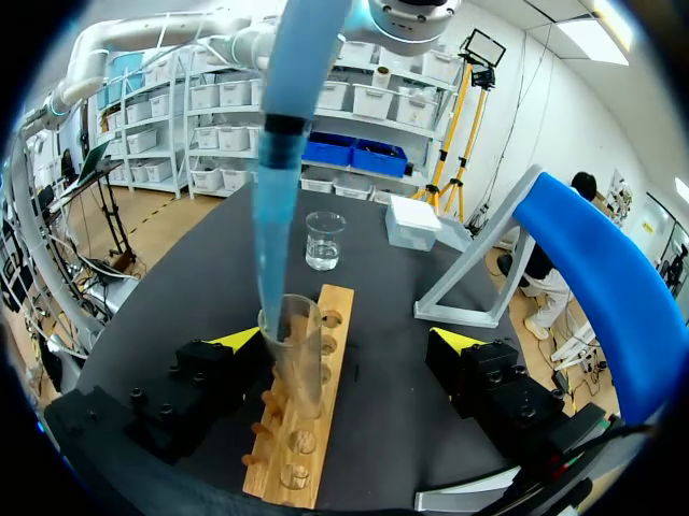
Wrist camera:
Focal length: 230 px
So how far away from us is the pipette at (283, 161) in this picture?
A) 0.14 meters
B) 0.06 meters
B
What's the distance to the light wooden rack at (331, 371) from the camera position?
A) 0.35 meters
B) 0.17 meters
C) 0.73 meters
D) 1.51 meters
B
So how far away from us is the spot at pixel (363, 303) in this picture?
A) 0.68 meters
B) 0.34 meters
B
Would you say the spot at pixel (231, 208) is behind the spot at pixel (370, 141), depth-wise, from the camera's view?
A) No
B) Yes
A
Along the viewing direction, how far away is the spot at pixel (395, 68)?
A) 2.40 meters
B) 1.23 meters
B
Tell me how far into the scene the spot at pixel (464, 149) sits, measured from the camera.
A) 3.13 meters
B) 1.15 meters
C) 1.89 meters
C
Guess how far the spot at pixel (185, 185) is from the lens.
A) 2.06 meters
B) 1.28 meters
A
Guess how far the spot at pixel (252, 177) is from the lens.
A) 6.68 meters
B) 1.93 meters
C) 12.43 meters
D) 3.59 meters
B
